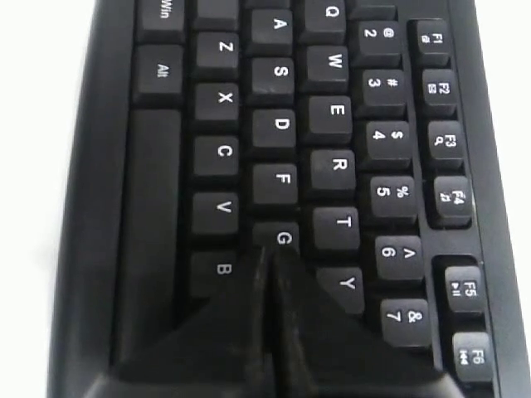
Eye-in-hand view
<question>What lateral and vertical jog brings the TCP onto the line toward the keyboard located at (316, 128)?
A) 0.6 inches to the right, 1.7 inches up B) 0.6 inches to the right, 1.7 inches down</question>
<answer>A</answer>
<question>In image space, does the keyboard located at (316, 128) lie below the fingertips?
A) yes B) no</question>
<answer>B</answer>
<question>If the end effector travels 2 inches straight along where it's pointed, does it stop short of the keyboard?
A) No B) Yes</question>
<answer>A</answer>
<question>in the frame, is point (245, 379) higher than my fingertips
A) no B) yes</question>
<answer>A</answer>
